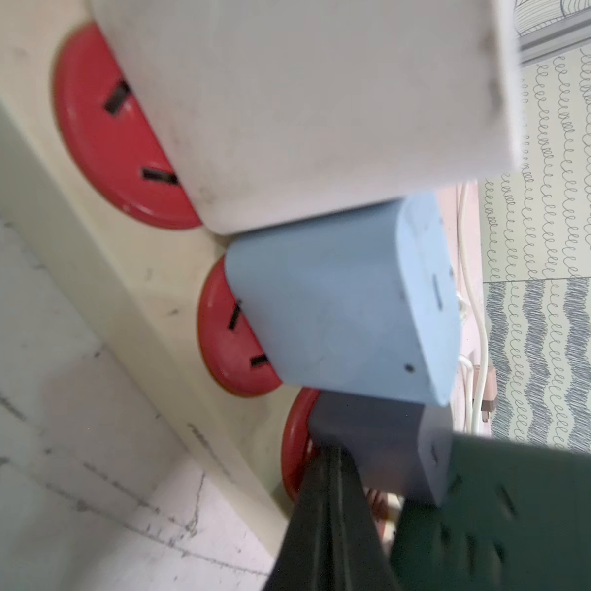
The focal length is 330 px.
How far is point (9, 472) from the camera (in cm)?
6.8
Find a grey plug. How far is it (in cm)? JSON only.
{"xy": [375, 445], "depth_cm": 8.6}
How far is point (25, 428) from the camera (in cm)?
7.0
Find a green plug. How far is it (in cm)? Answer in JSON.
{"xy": [528, 522], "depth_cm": 7.9}
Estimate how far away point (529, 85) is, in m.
0.538
